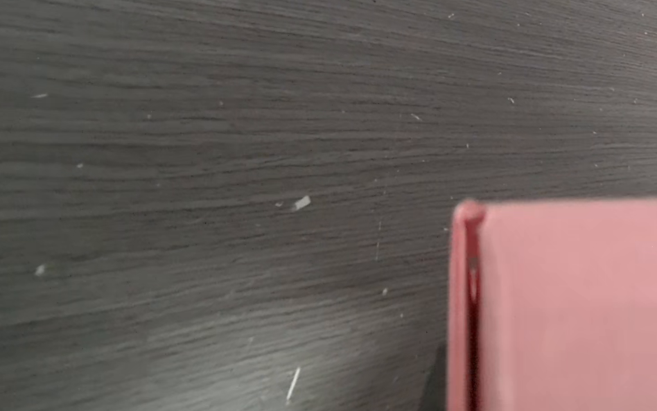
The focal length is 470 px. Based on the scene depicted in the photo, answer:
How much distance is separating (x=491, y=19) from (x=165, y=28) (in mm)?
153

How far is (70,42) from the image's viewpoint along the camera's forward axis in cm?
17.0

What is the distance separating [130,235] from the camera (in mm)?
173

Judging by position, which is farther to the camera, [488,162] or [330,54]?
[488,162]

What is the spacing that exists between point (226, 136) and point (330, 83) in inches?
1.75

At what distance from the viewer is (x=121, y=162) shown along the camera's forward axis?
173 millimetres

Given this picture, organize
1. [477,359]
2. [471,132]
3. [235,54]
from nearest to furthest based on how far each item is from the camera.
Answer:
[477,359], [235,54], [471,132]

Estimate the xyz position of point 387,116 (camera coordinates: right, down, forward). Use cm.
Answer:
(2.6, -3.7, 20.5)

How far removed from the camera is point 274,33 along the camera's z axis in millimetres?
190

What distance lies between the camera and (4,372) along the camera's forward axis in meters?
0.163

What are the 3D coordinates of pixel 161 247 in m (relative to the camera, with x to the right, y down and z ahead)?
(-0.049, 0.010, 0.175)

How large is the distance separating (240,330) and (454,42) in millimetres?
147

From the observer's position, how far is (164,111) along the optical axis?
0.177 meters

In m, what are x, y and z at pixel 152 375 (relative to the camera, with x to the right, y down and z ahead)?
(-0.047, 0.044, 0.173)

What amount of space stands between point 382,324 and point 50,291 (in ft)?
0.339

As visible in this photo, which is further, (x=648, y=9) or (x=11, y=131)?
(x=648, y=9)

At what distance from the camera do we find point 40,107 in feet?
0.548

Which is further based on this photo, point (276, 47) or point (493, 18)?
point (493, 18)

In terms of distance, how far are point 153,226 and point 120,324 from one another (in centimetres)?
2.7

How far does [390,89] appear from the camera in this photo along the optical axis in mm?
206

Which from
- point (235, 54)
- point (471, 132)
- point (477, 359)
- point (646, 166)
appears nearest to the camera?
point (477, 359)

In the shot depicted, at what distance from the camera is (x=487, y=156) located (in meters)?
0.222

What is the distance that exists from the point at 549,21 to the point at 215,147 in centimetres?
19.7
